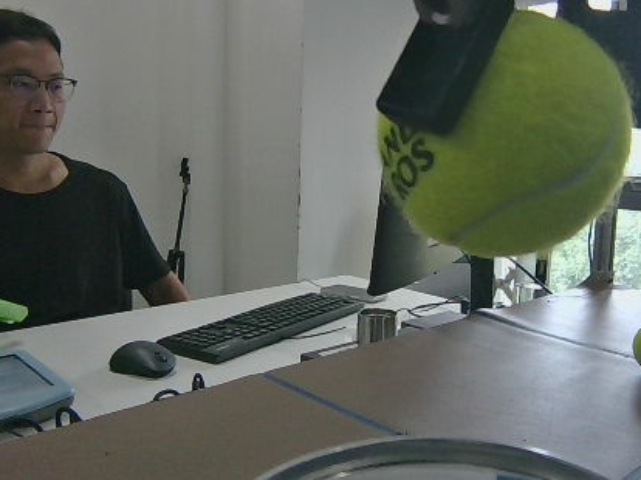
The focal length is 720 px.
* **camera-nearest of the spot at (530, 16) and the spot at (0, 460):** The spot at (530, 16)
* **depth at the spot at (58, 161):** 1568 mm
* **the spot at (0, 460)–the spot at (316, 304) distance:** 913 mm
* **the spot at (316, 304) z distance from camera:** 1485 mm
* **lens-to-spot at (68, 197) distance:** 1542 mm
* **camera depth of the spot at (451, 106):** 246 mm
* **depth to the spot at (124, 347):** 1135 mm
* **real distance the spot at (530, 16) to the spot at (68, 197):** 1421 mm
